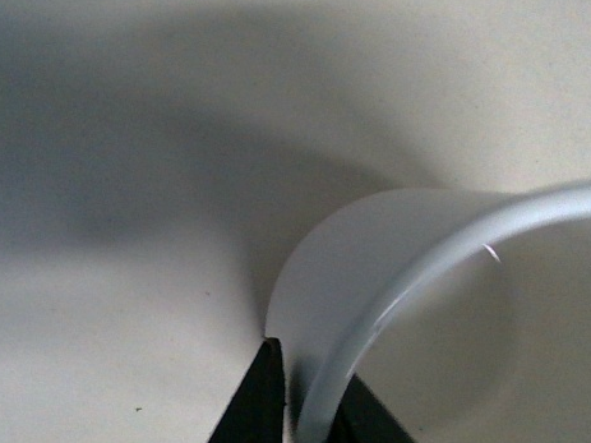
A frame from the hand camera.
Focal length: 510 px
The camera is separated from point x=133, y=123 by 14.2 cm.
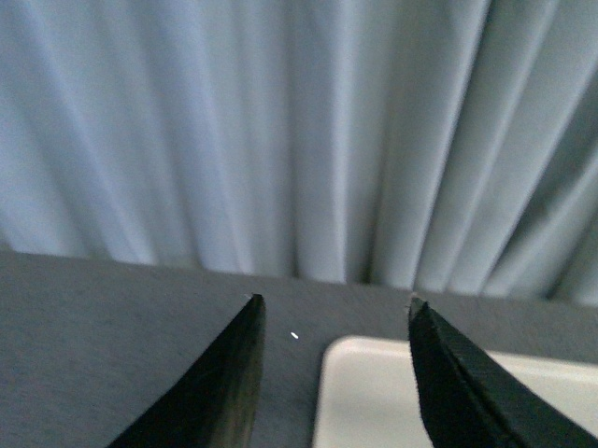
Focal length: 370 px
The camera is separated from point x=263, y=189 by 44.1 cm.
